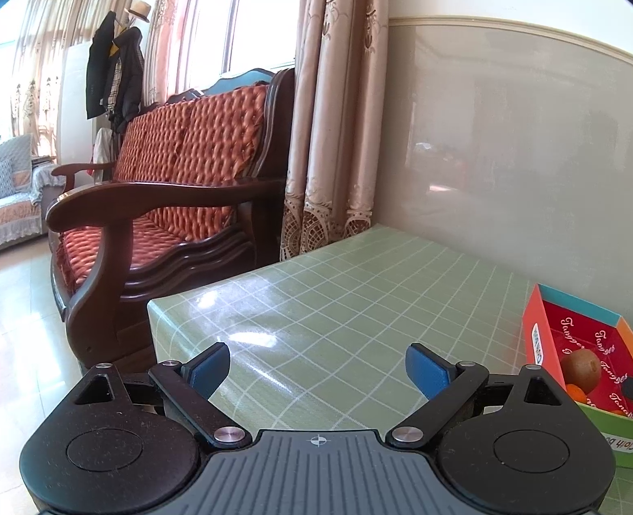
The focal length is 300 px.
How much distance separates the camera from point x=157, y=229? ~102.2 cm
How much distance separates the camera from point x=261, y=404? ~20.4 cm
How much distance separates the camera from point x=225, y=399? ~21.5 cm
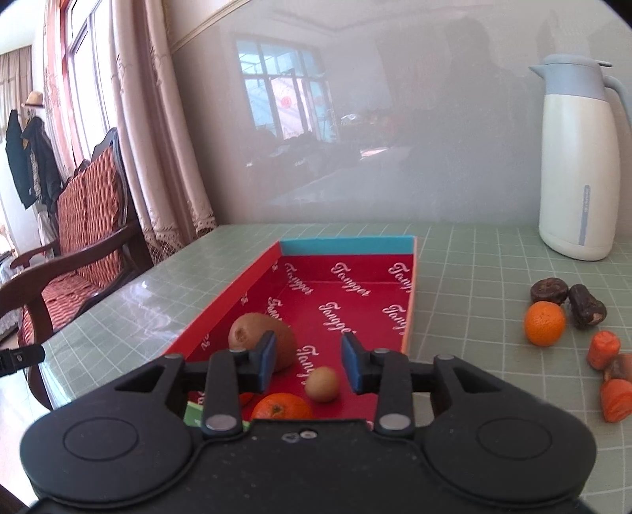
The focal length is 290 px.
How much distance separates the camera from point x=342, y=388? ~20.8 cm
How much distance separates the camera from point x=421, y=248? ~38.3 cm
How much distance separates the camera from point x=202, y=341? ~24.0 cm
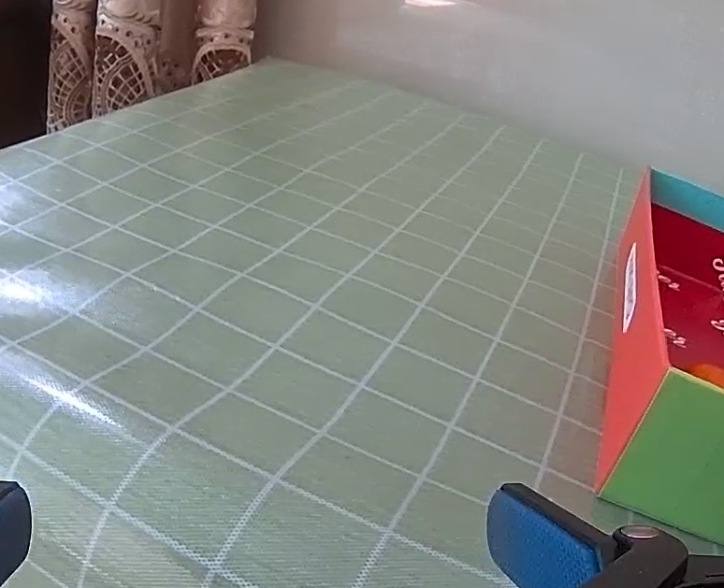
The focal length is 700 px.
How much distance separates the camera from point x=649, y=408? ~20.4 cm
How much distance separates the camera from point x=464, y=137? ~54.7 cm
How much distance separates the camera from point x=308, y=47? ~70.3 cm
